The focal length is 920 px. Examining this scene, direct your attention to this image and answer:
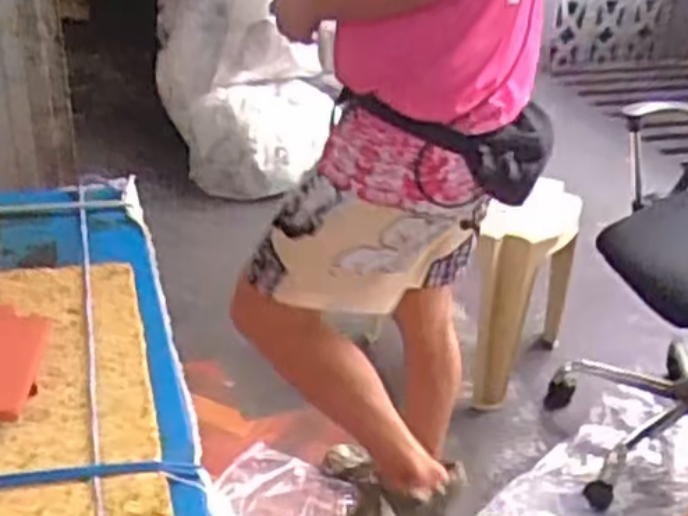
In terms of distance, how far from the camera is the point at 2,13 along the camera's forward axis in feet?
4.391

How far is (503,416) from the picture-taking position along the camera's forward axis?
242.9 cm

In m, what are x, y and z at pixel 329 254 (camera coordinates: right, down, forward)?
(-0.023, -0.005, 1.480)

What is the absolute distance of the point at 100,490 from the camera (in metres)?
0.468

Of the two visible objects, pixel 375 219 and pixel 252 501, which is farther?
pixel 252 501

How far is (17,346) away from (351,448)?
1.570 metres

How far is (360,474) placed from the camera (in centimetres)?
202.2

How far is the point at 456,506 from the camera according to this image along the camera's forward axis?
77.73 inches

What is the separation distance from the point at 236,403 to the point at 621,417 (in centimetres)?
99.9

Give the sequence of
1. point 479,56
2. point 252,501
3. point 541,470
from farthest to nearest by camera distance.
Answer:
1. point 541,470
2. point 252,501
3. point 479,56

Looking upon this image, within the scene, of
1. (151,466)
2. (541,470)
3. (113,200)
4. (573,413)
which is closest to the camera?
(151,466)

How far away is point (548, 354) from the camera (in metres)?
2.666

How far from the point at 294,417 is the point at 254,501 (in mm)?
276

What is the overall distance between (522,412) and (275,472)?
758 millimetres

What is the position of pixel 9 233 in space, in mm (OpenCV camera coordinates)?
(-262, -19, 716)

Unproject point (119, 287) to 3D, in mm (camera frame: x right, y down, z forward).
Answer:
(-158, 21, 641)

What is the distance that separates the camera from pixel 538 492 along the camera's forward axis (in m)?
1.998

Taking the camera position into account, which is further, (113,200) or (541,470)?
(541,470)

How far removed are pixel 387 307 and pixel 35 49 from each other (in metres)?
0.725

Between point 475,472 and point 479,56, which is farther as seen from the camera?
point 475,472

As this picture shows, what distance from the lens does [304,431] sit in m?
2.148

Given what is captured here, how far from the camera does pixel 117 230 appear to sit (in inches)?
29.36

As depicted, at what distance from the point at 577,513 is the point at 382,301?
0.751 m
